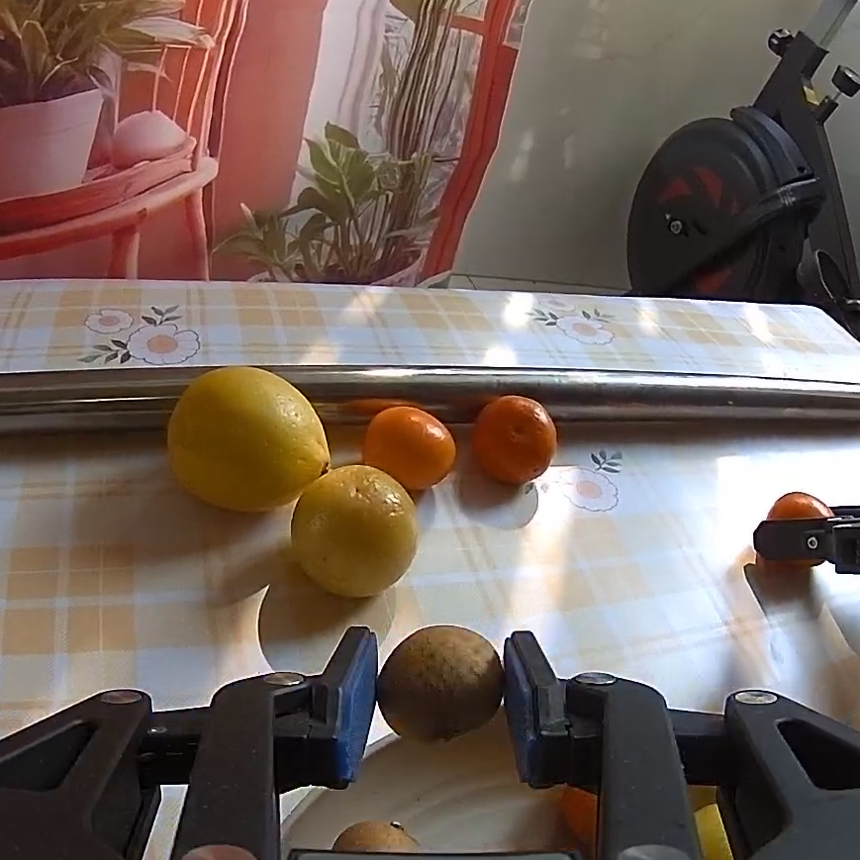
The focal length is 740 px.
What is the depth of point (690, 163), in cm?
127.6
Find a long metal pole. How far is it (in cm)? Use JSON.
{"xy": [347, 393], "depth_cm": 32.7}
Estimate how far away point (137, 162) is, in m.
0.583
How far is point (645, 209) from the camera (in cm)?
140.6
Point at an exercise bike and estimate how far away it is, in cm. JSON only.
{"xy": [737, 210], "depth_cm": 118.2}
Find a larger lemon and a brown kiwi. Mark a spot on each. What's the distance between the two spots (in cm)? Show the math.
Larger lemon: pixel (248, 441), depth ≈ 26.1 cm
Brown kiwi: pixel (440, 683), depth ≈ 14.1 cm
Offset in the image plane ≈ 8.6 cm
Depth offset = 26.1 - 14.1 = 12.0 cm
Total distance = √(offset in the image plane² + depth offset²) = √(8.6² + 12.0²) = 14.8 cm
